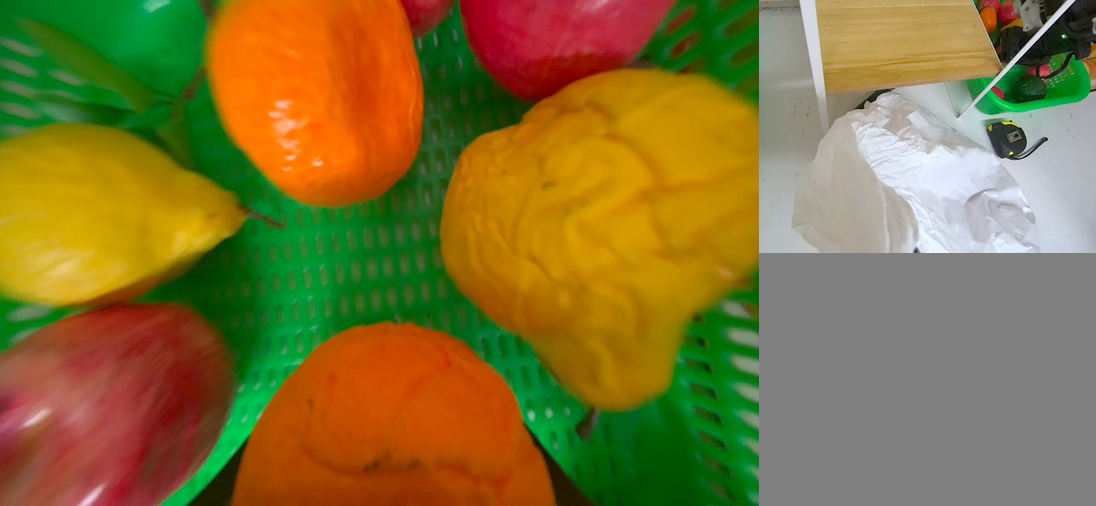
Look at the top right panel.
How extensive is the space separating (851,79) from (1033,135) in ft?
1.453

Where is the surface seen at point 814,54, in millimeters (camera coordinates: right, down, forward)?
(-115, -68, 226)

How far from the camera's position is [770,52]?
0.465 metres

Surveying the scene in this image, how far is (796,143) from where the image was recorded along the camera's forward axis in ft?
1.353

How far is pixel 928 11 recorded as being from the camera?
0.405 m

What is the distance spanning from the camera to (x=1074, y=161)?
22.91 inches

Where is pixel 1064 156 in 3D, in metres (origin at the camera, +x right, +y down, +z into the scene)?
(0.308, 0.065, 0.579)

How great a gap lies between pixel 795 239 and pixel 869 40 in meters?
0.316

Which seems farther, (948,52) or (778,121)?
(778,121)

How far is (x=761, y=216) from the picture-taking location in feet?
1.164

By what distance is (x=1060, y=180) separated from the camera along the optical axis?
21.68 inches

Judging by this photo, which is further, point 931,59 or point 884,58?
point 931,59

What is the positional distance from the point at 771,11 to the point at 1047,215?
2.397ft

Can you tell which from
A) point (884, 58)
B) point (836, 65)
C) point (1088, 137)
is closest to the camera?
point (836, 65)

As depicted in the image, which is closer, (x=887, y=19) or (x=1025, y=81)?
(x=887, y=19)

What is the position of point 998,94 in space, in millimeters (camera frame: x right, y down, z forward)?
(147, -64, 519)

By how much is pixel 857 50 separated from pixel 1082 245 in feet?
1.788

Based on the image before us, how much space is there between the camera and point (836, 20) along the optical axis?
0.343 metres

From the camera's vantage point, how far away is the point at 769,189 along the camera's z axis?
0.373 meters

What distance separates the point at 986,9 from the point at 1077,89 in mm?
279

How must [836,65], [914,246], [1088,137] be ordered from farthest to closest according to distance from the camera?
[1088,137], [836,65], [914,246]

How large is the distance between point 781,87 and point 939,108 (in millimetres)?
333

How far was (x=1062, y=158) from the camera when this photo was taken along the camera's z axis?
0.575 m
